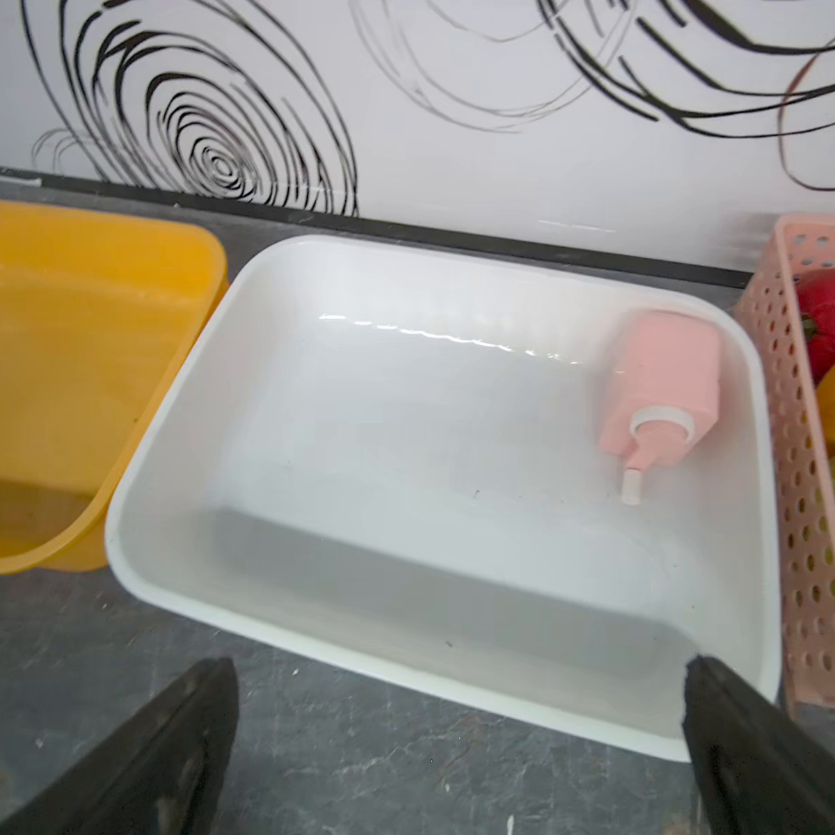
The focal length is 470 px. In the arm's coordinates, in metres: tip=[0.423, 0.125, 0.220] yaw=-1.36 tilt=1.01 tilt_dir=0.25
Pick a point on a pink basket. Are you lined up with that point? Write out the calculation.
Pink basket: at (817, 579)
Going straight down, the gripper lands at: (476, 701)
Offset right in the picture ≈ 0.176 m
Offset up in the picture ≈ 0.051 m
Picture right, in the arm's axes = (cos(yaw), sin(yaw)) = (cos(-1.36), sin(-1.36)) = (0.209, -0.978)
Picture up, in the arm's axes = (-sin(yaw), cos(yaw)) = (0.978, 0.209)
Move = offset right · picture right + offset up · picture up = 0.176 · (0.209, -0.978) + 0.051 · (0.978, 0.209) = (0.087, -0.161) m
New position = tip + move = (0.423, 0.125) + (0.087, -0.161) = (0.510, -0.036) m
Distance to move = √(0.087² + (-0.161)²) = 0.183 m
Lined up (within 0.02 m)? 0.183 ≥ 0.02, so no
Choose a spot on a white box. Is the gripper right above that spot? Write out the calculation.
White box: at (122, 534)
Going straight down, the gripper lands at: (476, 701)
Offset right in the picture ≈ -0.190 m
Offset up in the picture ≈ 0.071 m
Picture right, in the arm's axes = (cos(yaw), sin(yaw)) = (cos(-1.36), sin(-1.36)) = (0.209, -0.978)
Picture up, in the arm's axes = (-sin(yaw), cos(yaw)) = (0.978, 0.209)
Move = offset right · picture right + offset up · picture up = -0.190 · (0.209, -0.978) + 0.071 · (0.978, 0.209) = (0.030, 0.201) m
New position = tip + move = (0.423, 0.125) + (0.030, 0.201) = (0.453, 0.326) m
Distance to move = √(0.030² + 0.201²) = 0.203 m
Lined up (within 0.02 m)? 0.203 ≥ 0.02, so no
